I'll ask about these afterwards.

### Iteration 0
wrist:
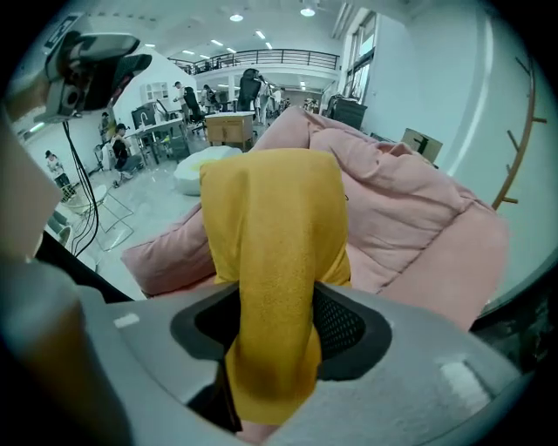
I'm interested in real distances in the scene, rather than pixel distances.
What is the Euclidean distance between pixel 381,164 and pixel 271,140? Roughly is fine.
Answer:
27 centimeters.
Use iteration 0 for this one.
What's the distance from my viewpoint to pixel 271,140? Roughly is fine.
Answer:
32 centimeters.

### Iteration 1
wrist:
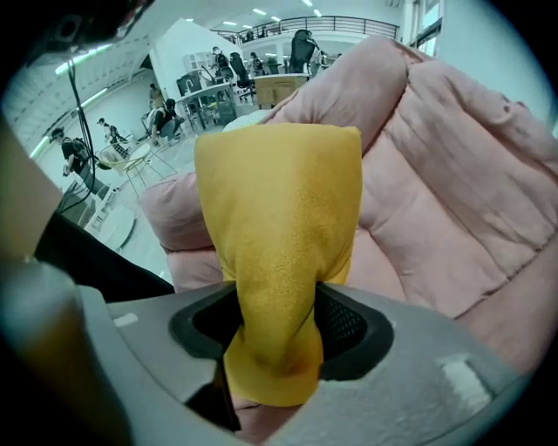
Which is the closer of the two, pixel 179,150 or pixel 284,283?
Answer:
Pixel 284,283.
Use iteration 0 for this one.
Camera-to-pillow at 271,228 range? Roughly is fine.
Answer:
10 centimeters.
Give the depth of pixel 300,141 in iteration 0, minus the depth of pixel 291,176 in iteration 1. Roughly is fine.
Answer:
24 centimeters.
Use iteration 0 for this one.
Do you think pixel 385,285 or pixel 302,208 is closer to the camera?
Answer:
Pixel 302,208.
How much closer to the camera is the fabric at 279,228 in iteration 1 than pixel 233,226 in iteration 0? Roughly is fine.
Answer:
3 centimeters.
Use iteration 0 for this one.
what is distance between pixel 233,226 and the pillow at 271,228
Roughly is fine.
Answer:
3 centimeters.
